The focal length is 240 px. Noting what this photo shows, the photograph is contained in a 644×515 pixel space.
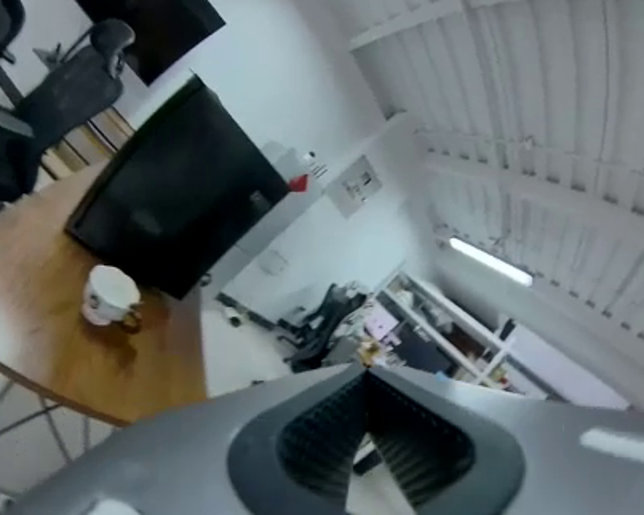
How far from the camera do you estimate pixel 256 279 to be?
251.5 cm

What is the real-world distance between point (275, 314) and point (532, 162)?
9.996 feet

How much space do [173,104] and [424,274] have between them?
4225 mm

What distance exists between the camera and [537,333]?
256.1 cm

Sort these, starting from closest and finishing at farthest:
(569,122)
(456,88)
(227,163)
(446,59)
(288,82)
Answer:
(227,163)
(569,122)
(446,59)
(456,88)
(288,82)

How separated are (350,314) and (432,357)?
127.5 centimetres

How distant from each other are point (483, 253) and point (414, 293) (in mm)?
1517

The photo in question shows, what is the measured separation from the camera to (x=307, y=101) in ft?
6.760

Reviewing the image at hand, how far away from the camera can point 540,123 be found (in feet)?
3.872

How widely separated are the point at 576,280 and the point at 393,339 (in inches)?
90.55

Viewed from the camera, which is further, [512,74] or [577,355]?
[577,355]

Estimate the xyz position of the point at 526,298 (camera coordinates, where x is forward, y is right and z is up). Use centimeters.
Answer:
(274.8, 294.9, -63.5)

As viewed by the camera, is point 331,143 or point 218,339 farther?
point 331,143

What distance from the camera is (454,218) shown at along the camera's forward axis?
3.287 metres

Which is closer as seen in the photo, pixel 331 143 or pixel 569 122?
pixel 569 122

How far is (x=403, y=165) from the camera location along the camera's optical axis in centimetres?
266.6

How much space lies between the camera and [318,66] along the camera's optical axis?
193.9 cm

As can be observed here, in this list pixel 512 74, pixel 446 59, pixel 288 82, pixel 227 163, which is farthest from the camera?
pixel 288 82

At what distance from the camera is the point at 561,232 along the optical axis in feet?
5.421

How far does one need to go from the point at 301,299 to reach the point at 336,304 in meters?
0.486

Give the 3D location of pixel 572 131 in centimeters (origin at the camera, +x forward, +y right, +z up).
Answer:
(99.3, 167.8, 87.2)

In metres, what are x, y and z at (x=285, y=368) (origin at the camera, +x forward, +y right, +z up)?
(2.440, -0.405, -1.159)

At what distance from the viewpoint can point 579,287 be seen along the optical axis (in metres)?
1.838
